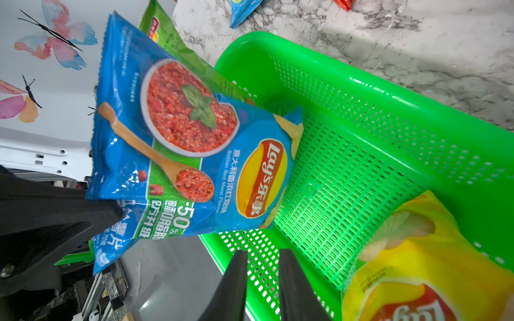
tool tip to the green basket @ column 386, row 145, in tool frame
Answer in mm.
right 152 millimeters; up 6 millimeters; forward 138 millimeters
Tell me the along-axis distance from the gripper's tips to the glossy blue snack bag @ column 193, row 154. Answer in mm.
roughly 55 millimeters
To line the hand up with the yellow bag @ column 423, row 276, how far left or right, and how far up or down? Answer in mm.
right 113 millimeters; down 35 millimeters
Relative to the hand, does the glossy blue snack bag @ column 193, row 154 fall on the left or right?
left
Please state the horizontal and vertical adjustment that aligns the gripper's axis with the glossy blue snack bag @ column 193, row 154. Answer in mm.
left 48 millimeters; up 33 millimeters
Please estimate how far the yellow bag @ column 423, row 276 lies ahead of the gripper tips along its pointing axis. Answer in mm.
roughly 15 millimeters
